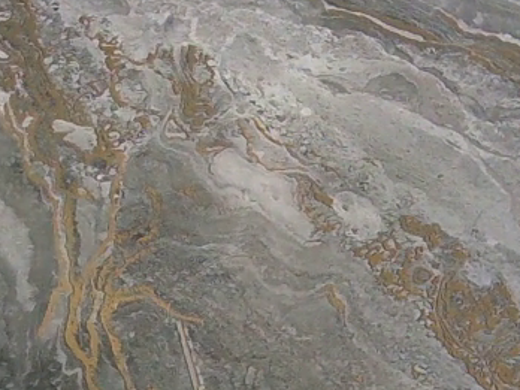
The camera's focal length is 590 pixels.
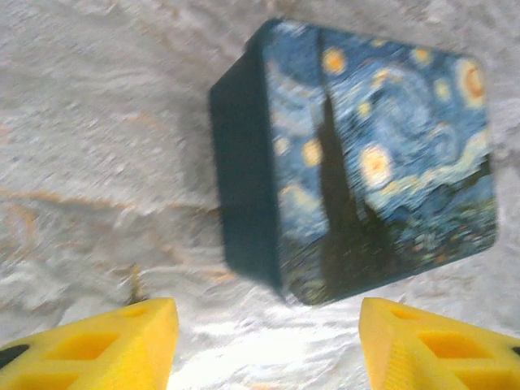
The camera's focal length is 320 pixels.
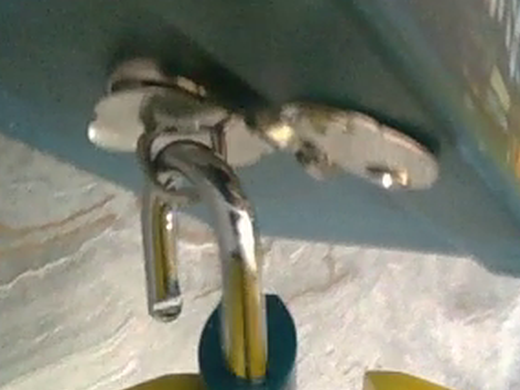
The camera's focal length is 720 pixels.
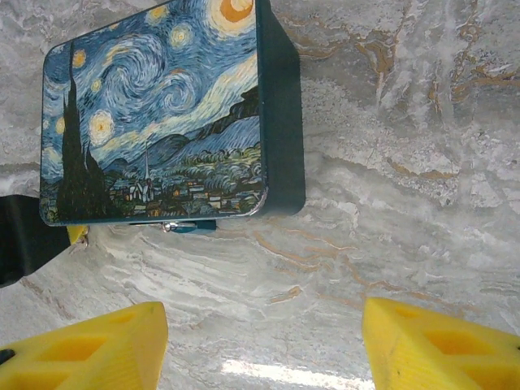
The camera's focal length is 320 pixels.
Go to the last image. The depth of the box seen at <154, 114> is 182 mm.
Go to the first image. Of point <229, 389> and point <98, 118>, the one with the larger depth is point <98, 118>.
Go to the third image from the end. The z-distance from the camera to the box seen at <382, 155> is 163 mm.
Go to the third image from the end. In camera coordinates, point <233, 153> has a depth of 170 mm.
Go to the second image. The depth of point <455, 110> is 196 mm.
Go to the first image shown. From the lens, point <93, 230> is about 176 mm away.
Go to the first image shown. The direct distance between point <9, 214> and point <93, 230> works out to 27 mm.
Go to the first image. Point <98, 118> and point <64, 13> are 44 mm apart.
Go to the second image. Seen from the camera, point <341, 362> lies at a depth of 238 mm.
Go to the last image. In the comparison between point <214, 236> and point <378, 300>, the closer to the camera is point <378, 300>.
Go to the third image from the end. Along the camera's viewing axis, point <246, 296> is 205 mm out.
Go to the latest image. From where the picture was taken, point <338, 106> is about 214 mm away.
